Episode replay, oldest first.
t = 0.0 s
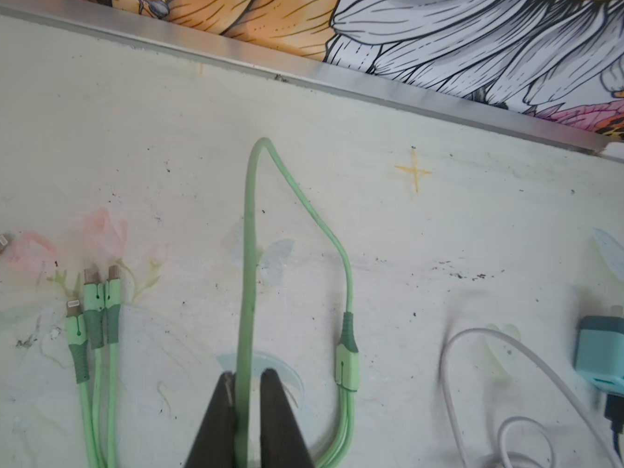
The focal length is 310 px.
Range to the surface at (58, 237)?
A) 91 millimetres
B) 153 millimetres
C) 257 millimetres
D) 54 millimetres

B

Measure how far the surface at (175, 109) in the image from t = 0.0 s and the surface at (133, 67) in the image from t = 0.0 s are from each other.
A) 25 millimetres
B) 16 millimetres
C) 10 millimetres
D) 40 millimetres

D

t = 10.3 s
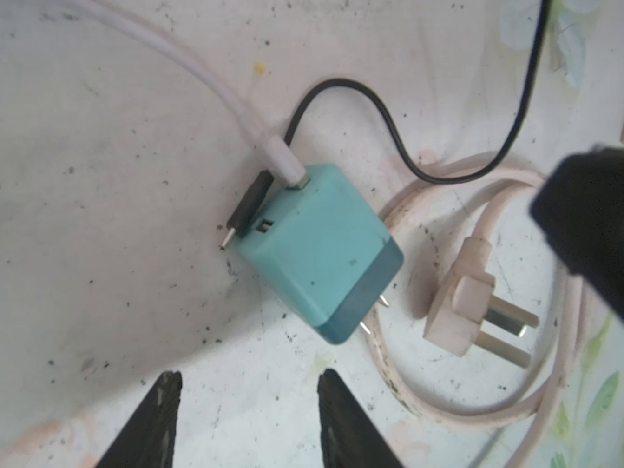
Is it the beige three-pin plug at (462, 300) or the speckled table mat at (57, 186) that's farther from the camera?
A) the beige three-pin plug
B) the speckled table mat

A

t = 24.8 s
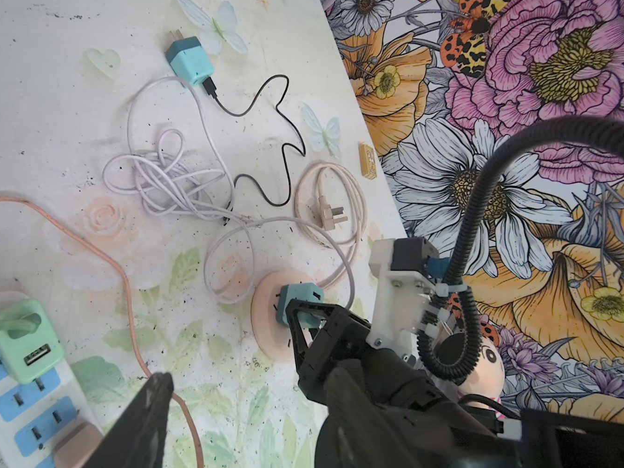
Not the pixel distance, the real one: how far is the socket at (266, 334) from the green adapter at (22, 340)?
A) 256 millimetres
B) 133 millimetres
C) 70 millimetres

A

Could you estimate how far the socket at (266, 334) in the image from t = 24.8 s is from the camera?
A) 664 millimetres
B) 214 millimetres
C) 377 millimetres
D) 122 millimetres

C

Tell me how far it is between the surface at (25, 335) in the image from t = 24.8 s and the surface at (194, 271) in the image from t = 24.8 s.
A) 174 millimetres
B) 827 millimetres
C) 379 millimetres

A

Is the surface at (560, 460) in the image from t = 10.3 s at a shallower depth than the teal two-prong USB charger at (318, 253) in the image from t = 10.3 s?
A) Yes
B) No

B

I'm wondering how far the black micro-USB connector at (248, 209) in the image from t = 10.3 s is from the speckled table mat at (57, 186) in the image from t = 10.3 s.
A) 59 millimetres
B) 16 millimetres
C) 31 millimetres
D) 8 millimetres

A

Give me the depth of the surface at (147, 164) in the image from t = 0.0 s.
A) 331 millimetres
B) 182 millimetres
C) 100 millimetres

B

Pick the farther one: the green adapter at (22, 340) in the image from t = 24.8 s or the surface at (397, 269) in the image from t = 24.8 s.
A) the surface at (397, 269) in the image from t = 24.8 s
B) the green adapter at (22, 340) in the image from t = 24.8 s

A

